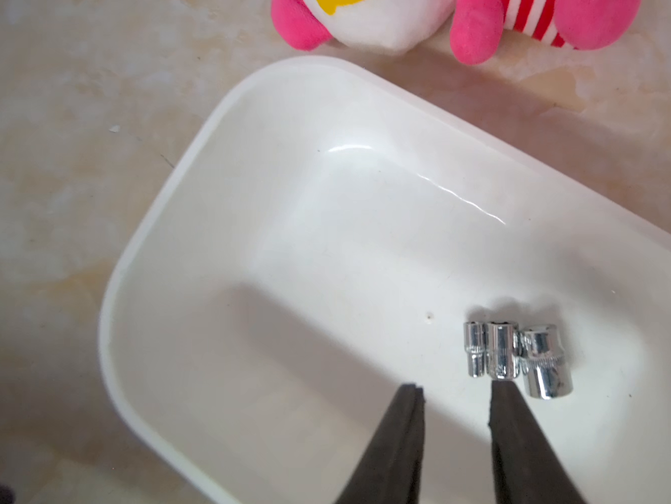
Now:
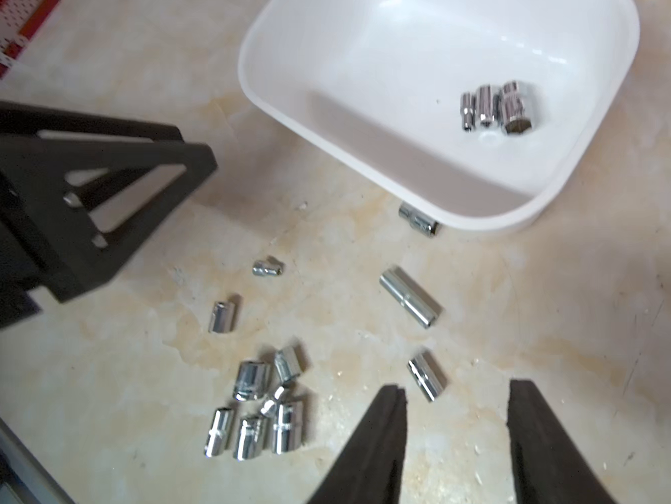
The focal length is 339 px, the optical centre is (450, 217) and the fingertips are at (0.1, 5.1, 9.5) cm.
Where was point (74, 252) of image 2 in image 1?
out of view
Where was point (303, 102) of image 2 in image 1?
[220, 310]
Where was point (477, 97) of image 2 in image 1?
[489, 333]
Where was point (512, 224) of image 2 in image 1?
out of view
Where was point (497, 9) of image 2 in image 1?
[514, 205]
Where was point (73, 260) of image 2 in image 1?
out of view
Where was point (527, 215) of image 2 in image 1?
out of view
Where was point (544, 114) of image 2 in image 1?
[576, 350]
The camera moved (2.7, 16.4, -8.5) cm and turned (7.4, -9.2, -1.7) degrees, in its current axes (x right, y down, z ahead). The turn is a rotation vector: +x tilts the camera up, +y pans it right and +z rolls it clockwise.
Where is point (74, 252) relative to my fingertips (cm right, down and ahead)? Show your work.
Match in image 1: out of view, so can't triangulate
Depth: about 15.3 cm
Right of the camera: about -17.1 cm
Down from the camera: about 1.5 cm
Offset = (right, down, depth) - fingertips = (-17.1, 1.5, 15.3) - (0.1, 5.1, 9.5) = (-17.2, -3.6, 5.8) cm
Would closing now pinch that exact spot? no
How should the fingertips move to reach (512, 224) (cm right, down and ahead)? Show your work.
Match in image 1: out of view, so can't triangulate
Depth: about 16.6 cm
Right of the camera = (x - centre x) * depth / focal length = (512 - 450) * 16.6 / 339 = 3.0 cm
Down from the camera = (y - centre y) * depth / focal length = (224 - 217) * 16.6 / 339 = 0.3 cm
Offset = (right, down, depth) - fingertips = (3.0, 0.3, 16.6) - (0.1, 5.1, 9.5) = (2.9, -4.8, 7.1) cm
Would closing now pinch that exact spot? no
